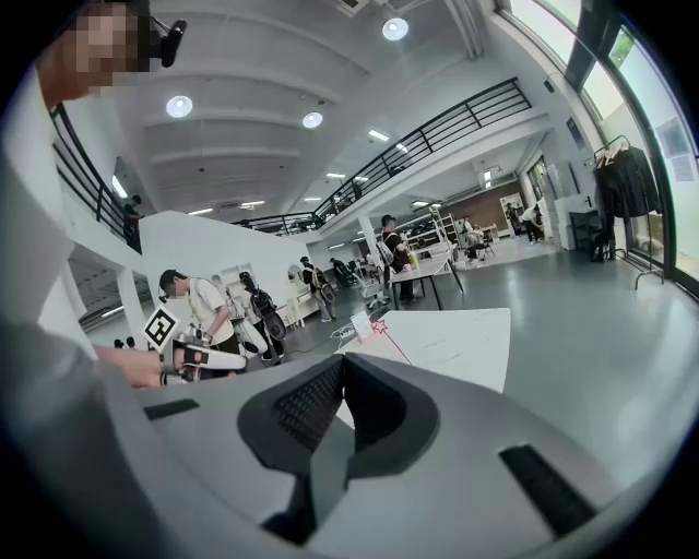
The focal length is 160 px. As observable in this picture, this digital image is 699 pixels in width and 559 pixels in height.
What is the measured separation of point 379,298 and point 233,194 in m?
7.736

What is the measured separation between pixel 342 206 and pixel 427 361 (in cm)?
632.0

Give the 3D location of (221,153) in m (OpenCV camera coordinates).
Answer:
(-4.347, -4.179, 3.995)

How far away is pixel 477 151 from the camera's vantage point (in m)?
2.361

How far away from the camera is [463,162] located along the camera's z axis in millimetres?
2686

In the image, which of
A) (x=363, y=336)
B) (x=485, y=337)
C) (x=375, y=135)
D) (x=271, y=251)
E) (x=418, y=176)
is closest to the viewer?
(x=485, y=337)

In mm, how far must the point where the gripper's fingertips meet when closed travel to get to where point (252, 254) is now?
4315

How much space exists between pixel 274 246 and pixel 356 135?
16.684 feet

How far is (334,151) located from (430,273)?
665.6 cm

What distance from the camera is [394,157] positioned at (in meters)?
4.012

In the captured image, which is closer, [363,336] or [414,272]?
[363,336]

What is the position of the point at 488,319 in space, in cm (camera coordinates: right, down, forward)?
(58.1, 18.1, 55.3)

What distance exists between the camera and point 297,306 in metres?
4.015

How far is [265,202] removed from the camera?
24.552ft

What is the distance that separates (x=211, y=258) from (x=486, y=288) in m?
5.452

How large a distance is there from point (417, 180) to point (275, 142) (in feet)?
17.036

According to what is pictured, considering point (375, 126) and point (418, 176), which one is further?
point (375, 126)

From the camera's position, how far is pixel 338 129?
4773mm

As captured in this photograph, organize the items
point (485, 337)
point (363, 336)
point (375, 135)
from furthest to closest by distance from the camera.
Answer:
point (375, 135)
point (363, 336)
point (485, 337)

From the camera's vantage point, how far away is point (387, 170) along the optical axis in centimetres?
419.8

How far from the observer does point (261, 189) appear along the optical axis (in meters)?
6.704

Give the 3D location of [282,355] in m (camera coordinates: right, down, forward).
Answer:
(-1.200, 1.443, 2.700)

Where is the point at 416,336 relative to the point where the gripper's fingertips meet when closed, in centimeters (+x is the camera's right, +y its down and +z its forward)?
(31.0, 22.0, 57.5)

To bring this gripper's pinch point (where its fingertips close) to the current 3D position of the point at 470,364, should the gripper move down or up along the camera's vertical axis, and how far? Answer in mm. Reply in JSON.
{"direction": "down", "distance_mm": 220}

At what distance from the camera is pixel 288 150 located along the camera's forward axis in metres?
5.330

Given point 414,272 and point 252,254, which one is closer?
point 414,272

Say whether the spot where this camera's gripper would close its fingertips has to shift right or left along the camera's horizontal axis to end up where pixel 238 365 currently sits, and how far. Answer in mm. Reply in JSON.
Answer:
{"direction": "left", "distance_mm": 166}
